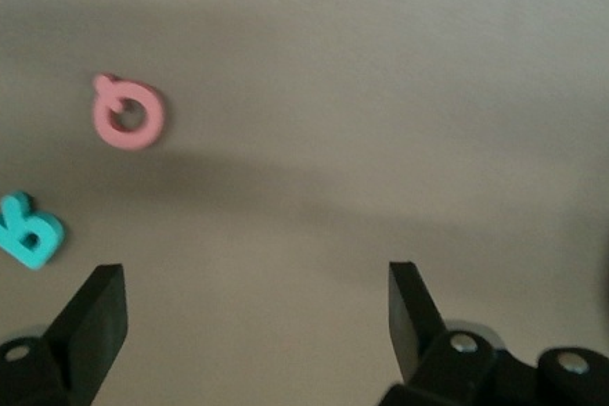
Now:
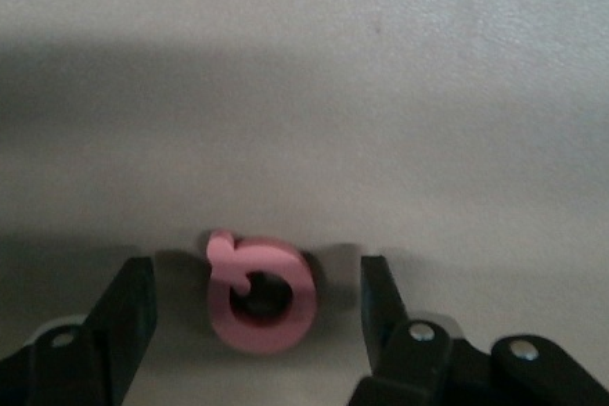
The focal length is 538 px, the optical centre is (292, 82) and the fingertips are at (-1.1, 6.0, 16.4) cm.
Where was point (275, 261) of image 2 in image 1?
[141, 94]
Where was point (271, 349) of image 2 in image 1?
[132, 146]
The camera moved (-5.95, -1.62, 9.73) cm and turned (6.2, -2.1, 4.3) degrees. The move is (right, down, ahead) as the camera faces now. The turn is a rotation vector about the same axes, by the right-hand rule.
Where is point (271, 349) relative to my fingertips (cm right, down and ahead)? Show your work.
Same point in image 1: (132, 146)
Lens distortion: small
With the camera's turn undone = (132, 146) rotated by (-6.2, 2.1, -4.3) degrees = (158, 216)
Disparity in y = 216 − 349 = -133 px
Pixels from centre = 216 − 82 = 134 px
Depth = (focal length × move down − pixels from centre × move ahead) / disparity = (538 × (-1.62) − 134 × 9.73) / (-133) = (-871.56 − 1303.82) / (-133) = -2175.38 / (-133) = 16.4 cm
Right of the camera = (x − centre x) × depth / focal length = (271 − 292) × 16.4 / 538 = -0.6 cm
Down from the camera = (y − centre y) × depth / focal length = (349 − 82) × 16.4 / 538 = 8.1 cm
Offset = (right, down, depth) − fingertips = (-0.6, 8.1, 16.4) − (-1.1, 6.0, 16.4) = (0.5, 2.1, 0.0) cm
Between the fingers? no
